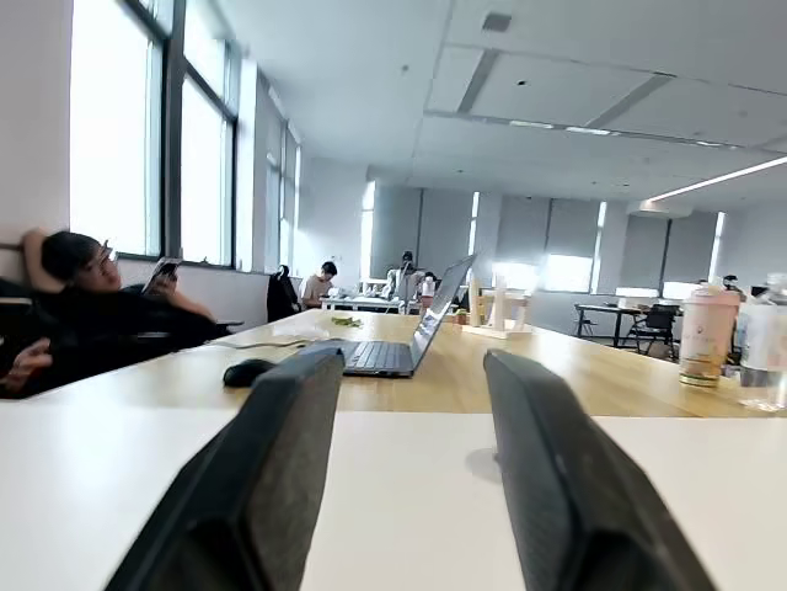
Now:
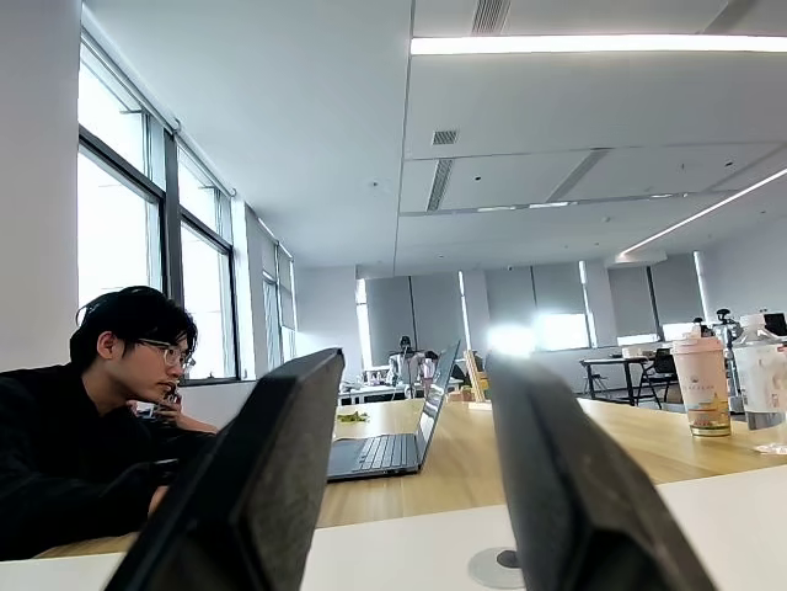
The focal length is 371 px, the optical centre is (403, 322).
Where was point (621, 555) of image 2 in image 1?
on the gripper
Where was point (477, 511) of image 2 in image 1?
[468, 417]
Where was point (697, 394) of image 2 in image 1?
[698, 345]
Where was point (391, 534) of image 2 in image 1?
[383, 425]
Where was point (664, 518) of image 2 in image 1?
on the gripper
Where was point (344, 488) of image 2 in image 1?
hidden
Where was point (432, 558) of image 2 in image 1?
[422, 452]
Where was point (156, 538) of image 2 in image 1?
on the gripper
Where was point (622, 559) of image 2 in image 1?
on the gripper
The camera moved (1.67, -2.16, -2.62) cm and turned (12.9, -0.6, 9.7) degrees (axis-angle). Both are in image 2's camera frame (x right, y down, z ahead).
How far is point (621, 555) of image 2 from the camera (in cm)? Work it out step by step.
Match in image 1: it moves with the camera, so can't triangulate
Estimated depth ~ 6.2 cm
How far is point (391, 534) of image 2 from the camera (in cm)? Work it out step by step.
Match in image 1: (383, 425)
Lens distortion: small
With the camera's turn undone = (383, 425) rotated by (-12.9, 0.6, -9.7) degrees = (412, 524)
Disparity in x = 412 - 391 = 21 px
Pixels from centre = 412 - 403 = 9 px
Depth = (focal length * move right - pixels from centre * move ahead) / disparity = (371 * 1.67 - 9 * (-2.62)) / 21 = (619.57 - (-23.58)) / 21 = 643.15 / 21 = 30.6 cm
